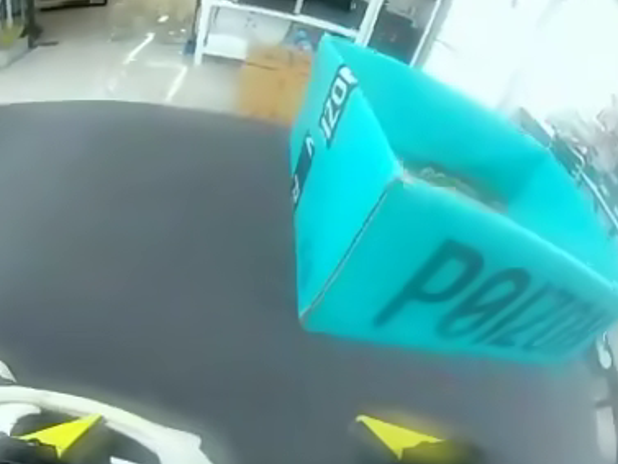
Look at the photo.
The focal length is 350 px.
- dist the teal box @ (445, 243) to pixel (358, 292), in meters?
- 0.071 m
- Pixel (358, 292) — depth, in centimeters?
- 23.7 cm
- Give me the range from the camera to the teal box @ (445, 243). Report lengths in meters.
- 0.202 m
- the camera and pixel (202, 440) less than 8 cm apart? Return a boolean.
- False
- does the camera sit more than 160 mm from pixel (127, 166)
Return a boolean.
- True
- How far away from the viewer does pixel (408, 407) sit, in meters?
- 0.258 m
